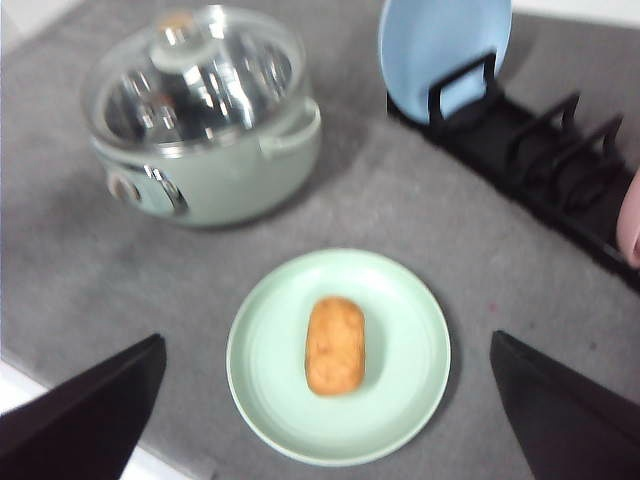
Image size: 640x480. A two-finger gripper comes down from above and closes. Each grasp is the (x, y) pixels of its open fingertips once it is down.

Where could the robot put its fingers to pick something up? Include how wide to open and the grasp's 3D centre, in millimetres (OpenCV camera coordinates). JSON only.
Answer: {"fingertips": [[297, 350], [377, 350]], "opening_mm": 71, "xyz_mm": [8, 100, 405]}

